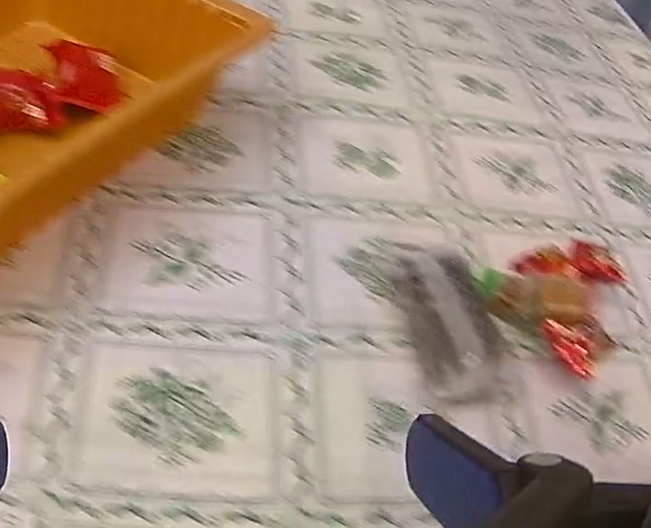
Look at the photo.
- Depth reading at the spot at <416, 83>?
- Around 47.3 cm.
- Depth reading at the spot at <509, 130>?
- Around 46.1 cm.
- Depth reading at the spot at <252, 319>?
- Around 32.0 cm.
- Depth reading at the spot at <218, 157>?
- Around 38.9 cm.
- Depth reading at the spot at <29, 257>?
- Around 31.6 cm.
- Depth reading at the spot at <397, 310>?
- Around 34.0 cm.
